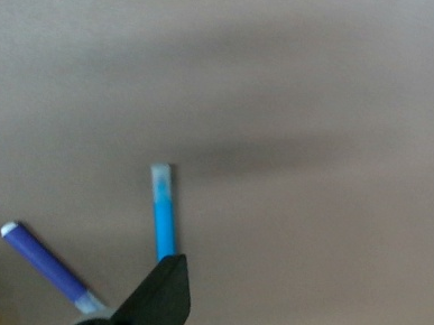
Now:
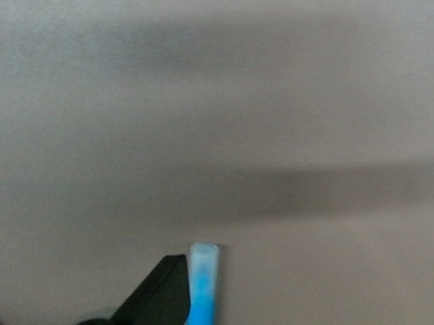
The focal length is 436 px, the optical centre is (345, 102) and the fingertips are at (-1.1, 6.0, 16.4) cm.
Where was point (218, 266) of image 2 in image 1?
[172, 178]
